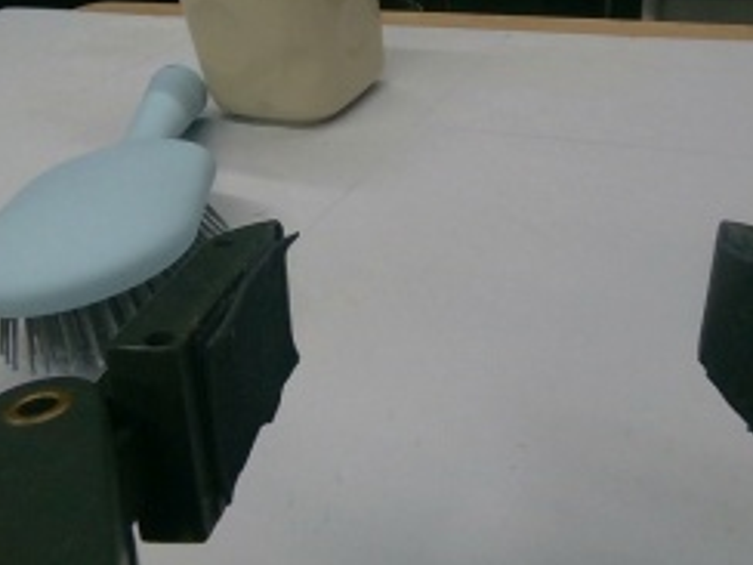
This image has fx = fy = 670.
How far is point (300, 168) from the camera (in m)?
0.31
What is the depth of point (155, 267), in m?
0.19
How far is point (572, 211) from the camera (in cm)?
25.9
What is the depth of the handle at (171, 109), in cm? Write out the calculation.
True size ≈ 2.4 cm
Endpoints: (144, 96), (191, 119)
Size in pixels = √((191 - 144)² + (119 - 96)²) = 52 px
Distance = focal length × true size / size in pixels = 670 × 2.4 / 52 = 30.9 cm
